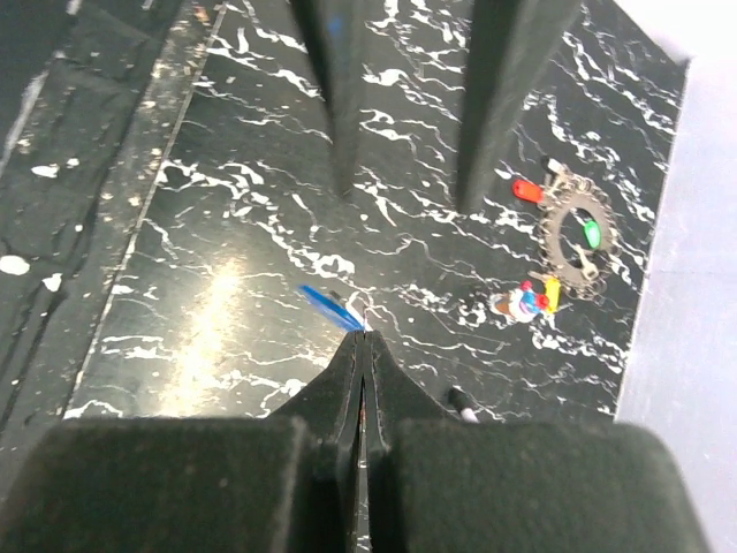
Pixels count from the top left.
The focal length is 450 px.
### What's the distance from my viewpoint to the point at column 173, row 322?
15.4 inches.

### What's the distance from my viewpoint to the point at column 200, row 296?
15.8 inches.

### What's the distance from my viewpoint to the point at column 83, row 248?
14.4 inches.

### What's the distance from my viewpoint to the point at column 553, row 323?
24.5 inches.

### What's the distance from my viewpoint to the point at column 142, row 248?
14.9 inches.

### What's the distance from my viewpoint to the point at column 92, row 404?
14.3 inches.

